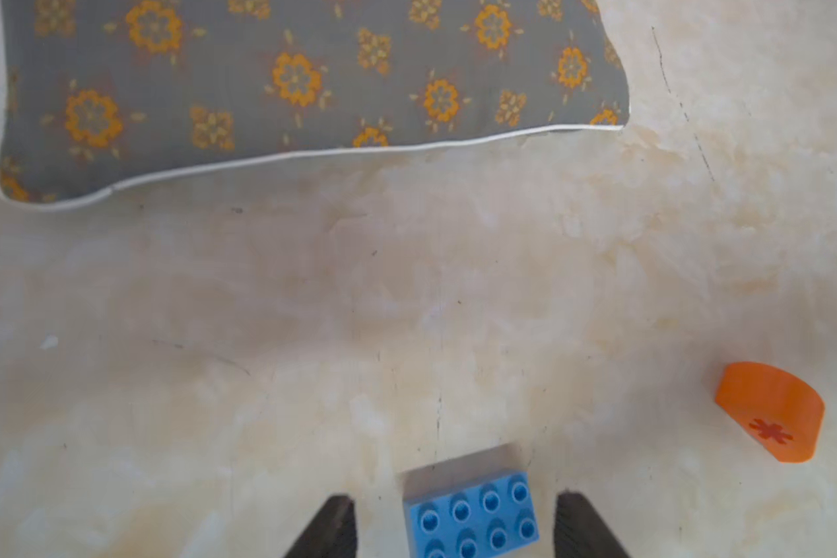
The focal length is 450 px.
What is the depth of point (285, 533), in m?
0.212
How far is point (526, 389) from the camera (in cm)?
26.9
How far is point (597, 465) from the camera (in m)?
0.270
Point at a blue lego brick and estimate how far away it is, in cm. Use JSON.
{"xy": [474, 523], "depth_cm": 22.1}
